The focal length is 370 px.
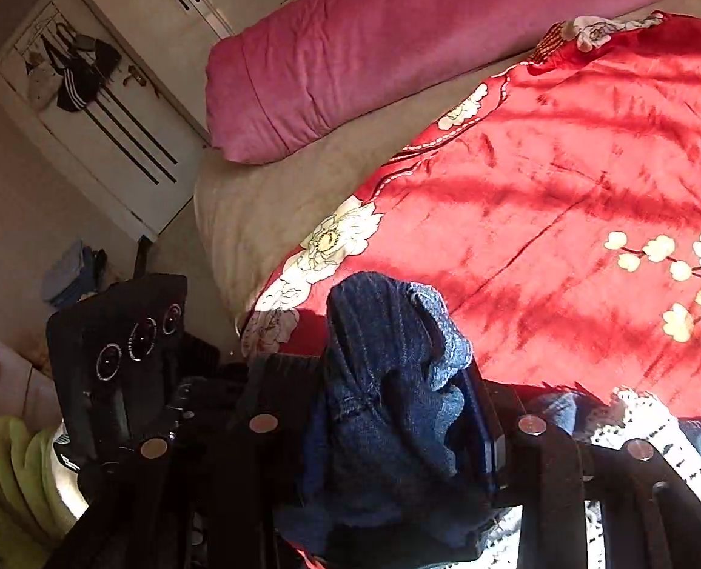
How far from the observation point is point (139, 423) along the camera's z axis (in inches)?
6.40

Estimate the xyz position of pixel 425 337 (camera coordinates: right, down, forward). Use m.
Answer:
(0.023, 0.016, 0.111)

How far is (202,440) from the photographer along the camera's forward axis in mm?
84

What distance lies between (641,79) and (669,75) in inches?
1.55

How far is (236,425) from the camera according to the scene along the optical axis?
85 millimetres

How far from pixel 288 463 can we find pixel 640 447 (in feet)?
0.288

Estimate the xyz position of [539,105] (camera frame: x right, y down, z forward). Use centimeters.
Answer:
(20.1, -19.5, 33.1)

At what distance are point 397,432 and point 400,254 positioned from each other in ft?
0.798

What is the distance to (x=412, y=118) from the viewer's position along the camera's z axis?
0.495 metres

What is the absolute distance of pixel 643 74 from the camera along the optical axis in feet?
0.862

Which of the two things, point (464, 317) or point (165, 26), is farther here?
point (165, 26)

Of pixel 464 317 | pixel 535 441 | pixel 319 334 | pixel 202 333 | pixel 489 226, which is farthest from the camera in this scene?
pixel 202 333

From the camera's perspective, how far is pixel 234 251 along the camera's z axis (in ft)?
1.813

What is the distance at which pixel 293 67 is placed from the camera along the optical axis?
516 mm

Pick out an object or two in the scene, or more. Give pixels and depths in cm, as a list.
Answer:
- red floral bedspread (613, 202): 22.6 cm
- pink rolled quilt (462, 20): 43.3 cm

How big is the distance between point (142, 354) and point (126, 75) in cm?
278.1

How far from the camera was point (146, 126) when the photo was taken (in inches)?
89.17

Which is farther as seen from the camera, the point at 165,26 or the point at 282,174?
the point at 165,26
